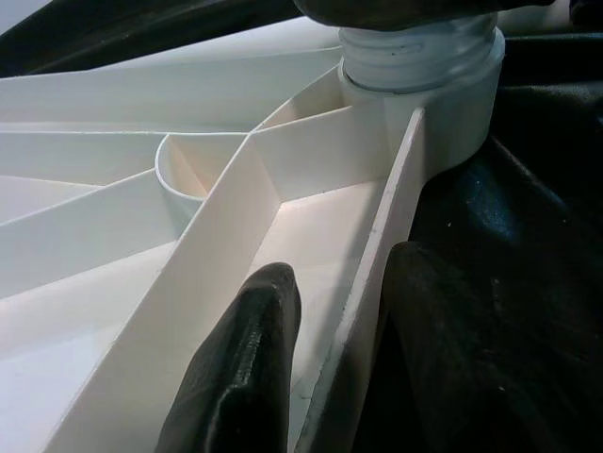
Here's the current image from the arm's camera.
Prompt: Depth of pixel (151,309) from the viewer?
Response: ~11.2 centimetres.

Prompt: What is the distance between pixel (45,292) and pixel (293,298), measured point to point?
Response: ~15.7 centimetres.

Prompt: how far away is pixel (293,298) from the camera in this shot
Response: ~8.6 centimetres.

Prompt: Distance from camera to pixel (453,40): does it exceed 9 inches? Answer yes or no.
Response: No.

